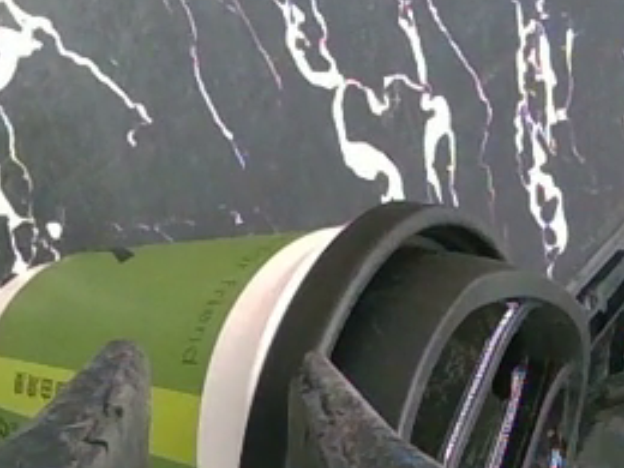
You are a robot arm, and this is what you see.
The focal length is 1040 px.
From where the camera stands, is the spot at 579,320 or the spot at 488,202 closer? the spot at 579,320
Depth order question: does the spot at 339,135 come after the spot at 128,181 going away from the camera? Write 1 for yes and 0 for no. 1
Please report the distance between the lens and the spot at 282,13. 12.8 in
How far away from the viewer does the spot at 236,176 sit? 12.2 in
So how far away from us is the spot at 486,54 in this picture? 16.4 in
